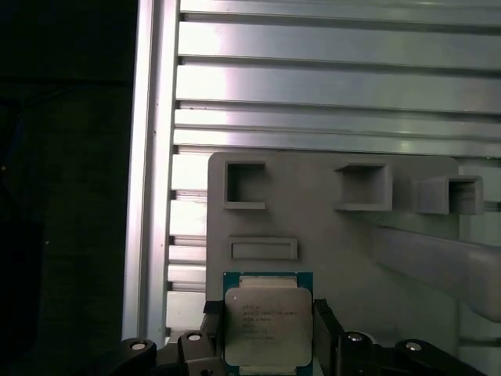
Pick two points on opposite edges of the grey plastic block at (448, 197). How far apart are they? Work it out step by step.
Physical span ≈ 2.8 cm
Endpoints: (448, 175), (448, 213)
Span in pixels = 213 - 175 = 38 px
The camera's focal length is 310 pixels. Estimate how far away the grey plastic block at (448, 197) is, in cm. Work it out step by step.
Distance from the camera = focal length × physical span / span in pixels = 310 × 2.8 / 38 = 22.8 cm
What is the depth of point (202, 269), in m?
0.271
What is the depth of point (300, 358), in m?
0.149
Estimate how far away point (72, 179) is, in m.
1.113
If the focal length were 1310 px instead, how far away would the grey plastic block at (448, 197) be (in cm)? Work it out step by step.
Distance from the camera = focal length × physical span / span in pixels = 1310 × 2.8 / 38 = 96.5 cm
